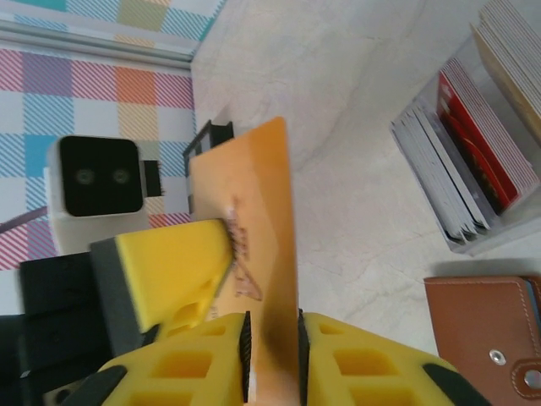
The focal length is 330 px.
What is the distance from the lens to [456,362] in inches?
9.52

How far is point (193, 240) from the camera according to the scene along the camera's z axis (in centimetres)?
11.2

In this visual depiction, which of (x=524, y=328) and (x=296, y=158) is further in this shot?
(x=296, y=158)

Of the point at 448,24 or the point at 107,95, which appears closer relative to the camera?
the point at 448,24

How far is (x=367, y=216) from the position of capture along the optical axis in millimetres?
333

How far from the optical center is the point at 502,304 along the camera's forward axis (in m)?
0.21

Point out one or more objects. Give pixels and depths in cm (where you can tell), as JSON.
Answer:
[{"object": "orange credit card", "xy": [262, 211]}, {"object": "counter", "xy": [355, 203], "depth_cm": 34.7}]

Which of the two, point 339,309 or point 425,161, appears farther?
point 339,309

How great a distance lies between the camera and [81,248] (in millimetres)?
160

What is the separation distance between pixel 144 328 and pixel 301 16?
41.9 centimetres

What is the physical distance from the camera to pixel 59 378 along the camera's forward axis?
0.13 m

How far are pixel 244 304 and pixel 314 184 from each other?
31.0 centimetres

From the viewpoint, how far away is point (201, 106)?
2.425 ft

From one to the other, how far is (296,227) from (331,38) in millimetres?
230

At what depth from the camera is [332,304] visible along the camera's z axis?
385mm

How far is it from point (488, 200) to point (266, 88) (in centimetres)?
35.7

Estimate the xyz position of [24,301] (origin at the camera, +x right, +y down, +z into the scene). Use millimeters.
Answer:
(-98, 39, 133)

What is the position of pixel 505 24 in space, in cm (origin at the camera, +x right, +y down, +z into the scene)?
(11.0, -8.3, 15.2)
